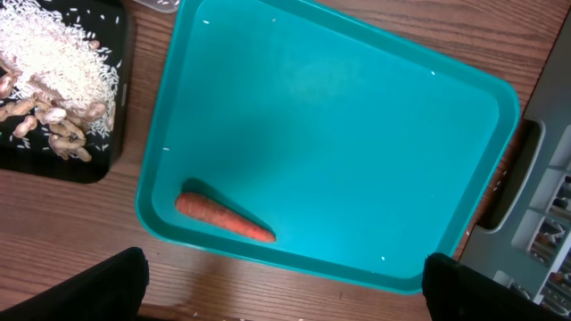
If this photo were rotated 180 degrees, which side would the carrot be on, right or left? Right.
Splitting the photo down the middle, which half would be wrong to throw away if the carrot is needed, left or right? Left.
